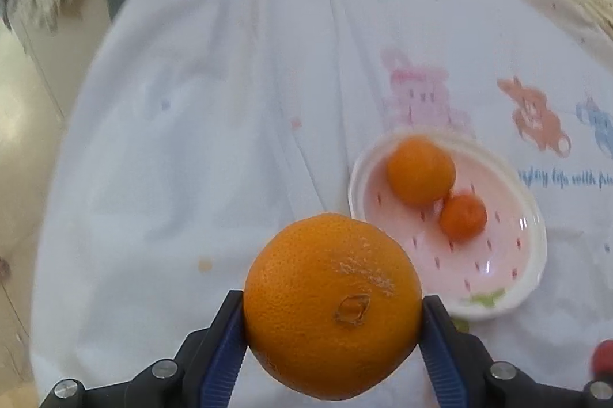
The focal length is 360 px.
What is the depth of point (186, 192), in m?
0.27
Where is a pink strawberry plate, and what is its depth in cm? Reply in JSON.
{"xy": [482, 277], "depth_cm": 29.8}
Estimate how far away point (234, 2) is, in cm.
41.3
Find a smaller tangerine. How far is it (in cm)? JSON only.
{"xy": [463, 219], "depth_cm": 29.6}
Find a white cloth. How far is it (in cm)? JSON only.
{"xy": [265, 50], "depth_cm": 38.2}
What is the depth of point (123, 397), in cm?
6.7
